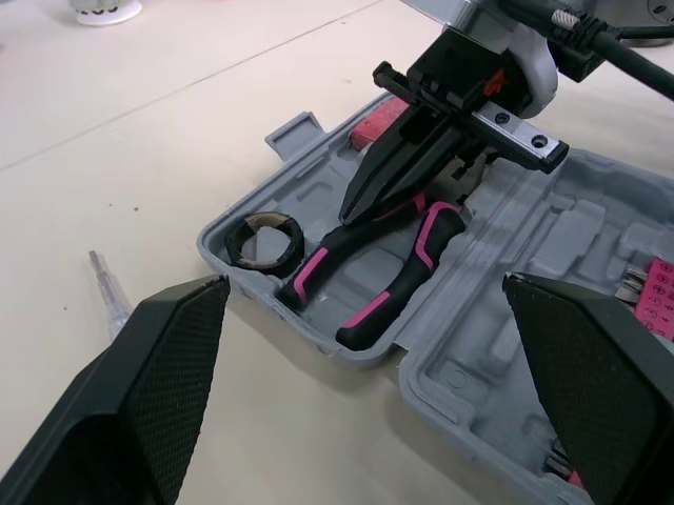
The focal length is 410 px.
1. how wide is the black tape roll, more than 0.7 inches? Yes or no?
Yes
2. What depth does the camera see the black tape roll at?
9.3 inches.
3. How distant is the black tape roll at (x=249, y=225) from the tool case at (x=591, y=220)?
Best guess: 7.5 inches.
